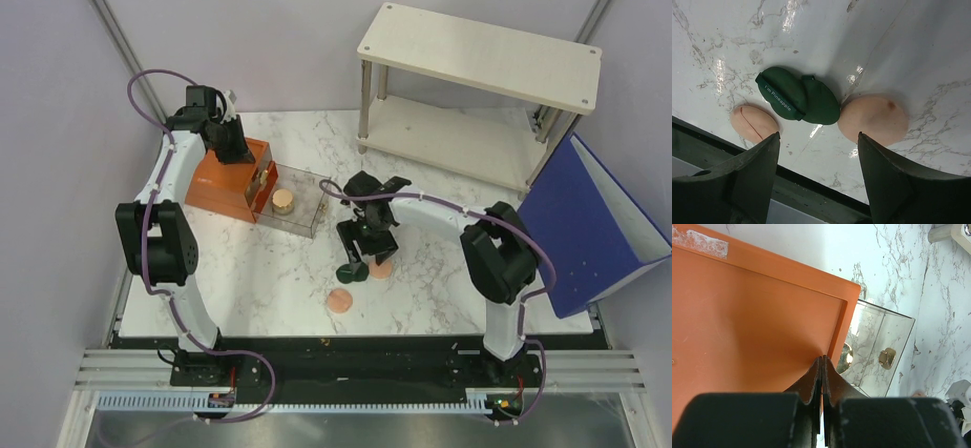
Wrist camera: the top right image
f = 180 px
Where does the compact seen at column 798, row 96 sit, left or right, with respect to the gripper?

Left

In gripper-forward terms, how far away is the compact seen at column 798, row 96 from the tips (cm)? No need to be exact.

3 cm

